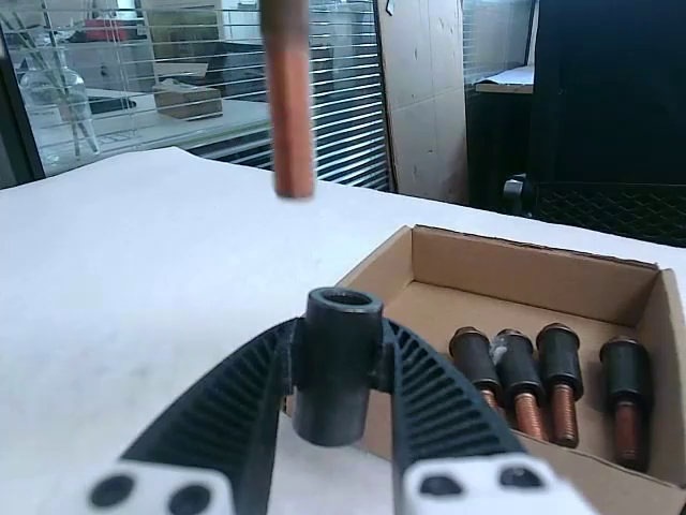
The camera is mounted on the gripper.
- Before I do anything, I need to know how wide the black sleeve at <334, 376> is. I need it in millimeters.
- ~21 millimetres.
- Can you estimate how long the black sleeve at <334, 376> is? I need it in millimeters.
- ~40 millimetres.
